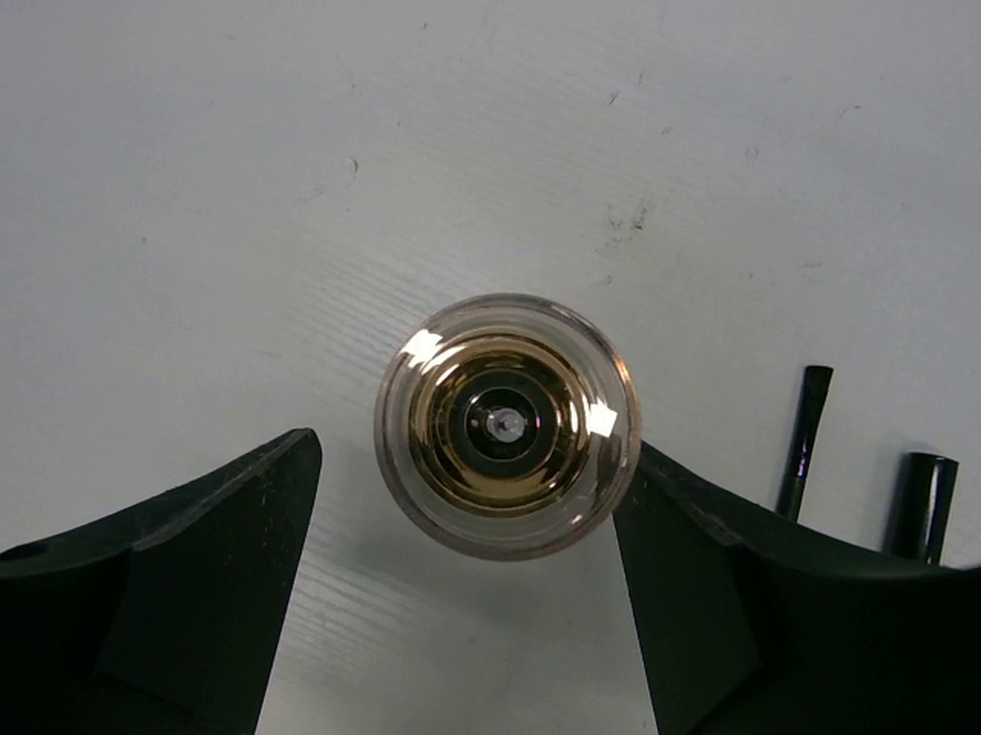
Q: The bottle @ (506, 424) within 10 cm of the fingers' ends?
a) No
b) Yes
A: b
